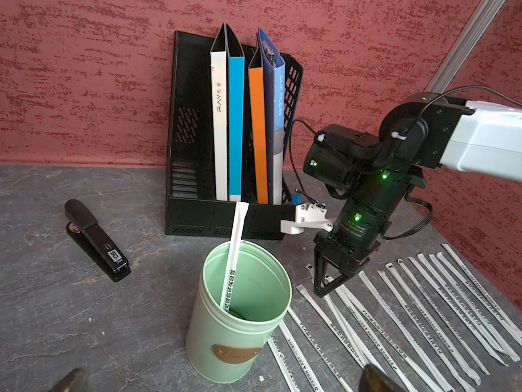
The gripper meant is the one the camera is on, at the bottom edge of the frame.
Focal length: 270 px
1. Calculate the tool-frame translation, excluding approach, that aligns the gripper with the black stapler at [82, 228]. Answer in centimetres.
left 22.8 centimetres / down 11.6 centimetres
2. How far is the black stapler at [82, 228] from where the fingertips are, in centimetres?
41.7 centimetres
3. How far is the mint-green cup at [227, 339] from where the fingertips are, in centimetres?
20.7 centimetres
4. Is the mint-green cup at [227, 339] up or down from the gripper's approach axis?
down
